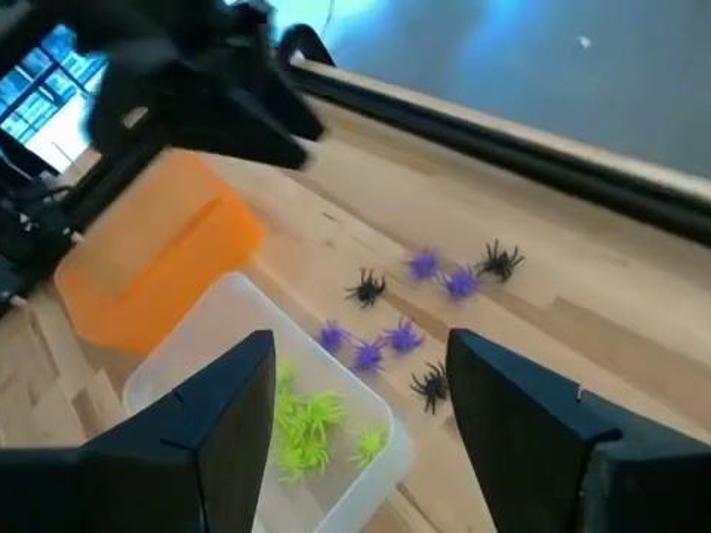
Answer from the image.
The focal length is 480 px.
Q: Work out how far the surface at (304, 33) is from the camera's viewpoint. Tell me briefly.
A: The distance between the lens and the surface at (304, 33) is 22.5 inches.
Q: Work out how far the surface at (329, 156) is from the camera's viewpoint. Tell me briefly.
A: The distance between the lens and the surface at (329, 156) is 18.9 inches.
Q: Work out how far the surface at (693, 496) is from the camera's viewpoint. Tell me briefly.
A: The distance between the lens and the surface at (693, 496) is 1.8 inches.
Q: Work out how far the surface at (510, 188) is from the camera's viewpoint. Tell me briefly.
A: The distance between the lens and the surface at (510, 188) is 14.8 inches.
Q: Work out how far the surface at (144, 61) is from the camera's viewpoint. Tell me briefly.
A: The distance between the lens and the surface at (144, 61) is 8.0 inches.
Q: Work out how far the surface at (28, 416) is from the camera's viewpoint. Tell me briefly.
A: The distance between the lens and the surface at (28, 416) is 18.4 inches.
